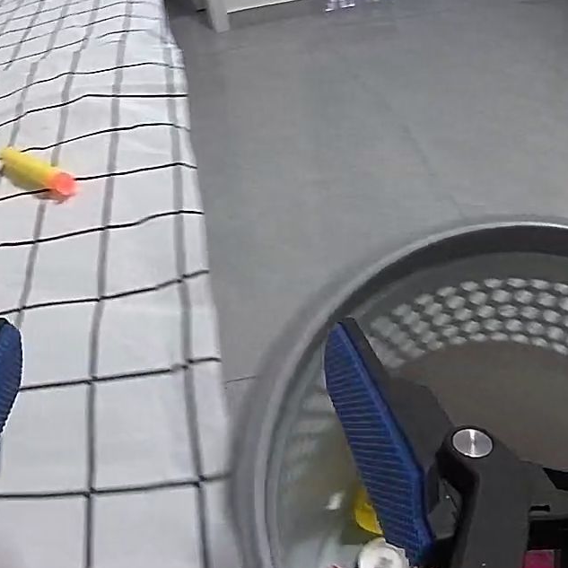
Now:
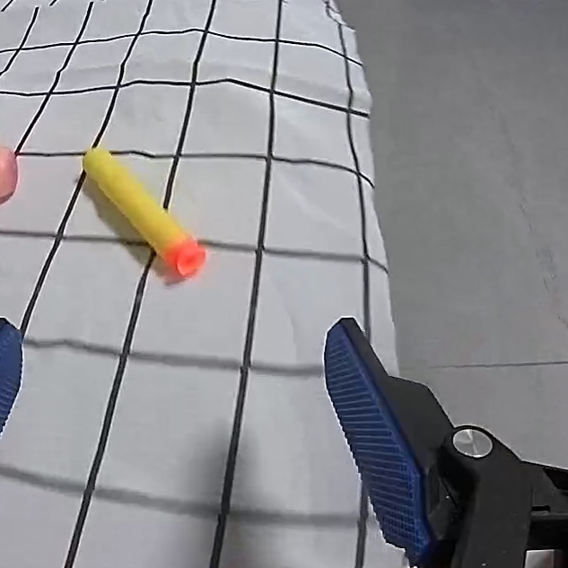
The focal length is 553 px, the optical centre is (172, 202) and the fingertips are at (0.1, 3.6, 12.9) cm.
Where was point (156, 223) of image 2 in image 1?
[49, 176]
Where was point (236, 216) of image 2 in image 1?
[96, 162]
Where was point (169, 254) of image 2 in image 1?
[57, 188]
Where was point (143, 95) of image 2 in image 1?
[34, 118]
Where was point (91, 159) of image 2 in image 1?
[6, 155]
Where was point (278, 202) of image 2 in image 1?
[122, 150]
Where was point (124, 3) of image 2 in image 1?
[17, 70]
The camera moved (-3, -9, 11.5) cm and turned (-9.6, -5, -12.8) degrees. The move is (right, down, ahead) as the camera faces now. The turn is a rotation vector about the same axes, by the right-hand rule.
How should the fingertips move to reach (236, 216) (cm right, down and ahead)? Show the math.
Same point in image 1: (96, 162)
Lens distortion: small
Without the rotation = (96, 162) rotated by (9.6, 5, 12.8) degrees = (164, 57)
Disparity in y = 57 - 216 = -159 px
Pixels from centre = 57 - 202 = -145 px
Depth = (focal length × move down - pixels from centre × move ahead) / disparity = (553 × (-9) - (-145) × 11.5) / (-159) = (-4977 - (-1667.5)) / (-159) = -3309.5 / (-159) = 20.8 cm
Right of the camera = (x - centre x) × depth / focal length = (236 - 172) × 20.8 / 553 = 2.4 cm
Down from the camera = (y - centre y) × depth / focal length = (216 - 202) × 20.8 / 553 = 0.5 cm
From the fingertips = (right, down, depth) - fingertips = (2.4, 0.5, 20.8) - (0.1, 3.6, 12.9) = (2.3, -3.1, 7.9) cm
Between the fingers? no
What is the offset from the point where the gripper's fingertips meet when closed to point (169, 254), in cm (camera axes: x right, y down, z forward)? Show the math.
Same point in image 1: (57, 188)
Lens distortion: small
Without the rotation = (57, 188) rotated by (9.6, 5, 12.8) degrees = (121, 75)
Disparity in y = 75 - 254 = -179 px
Pixels from centre = 75 - 202 = -127 px
Depth = (focal length × move down - pixels from centre × move ahead) / disparity = (553 × (-9) - (-127) × 11.5) / (-179) = (-4977 - (-1460.5)) / (-179) = -3516.5 / (-179) = 19.6 cm
Right of the camera = (x - centre x) × depth / focal length = (169 - 172) × 19.6 / 553 = -0.1 cm
Down from the camera = (y - centre y) × depth / focal length = (254 - 202) × 19.6 / 553 = 1.8 cm
From the fingertips = (right, down, depth) - fingertips = (-0.1, 1.8, 19.6) - (0.1, 3.6, 12.9) = (-0.2, -1.8, 6.7) cm
Between the fingers? no
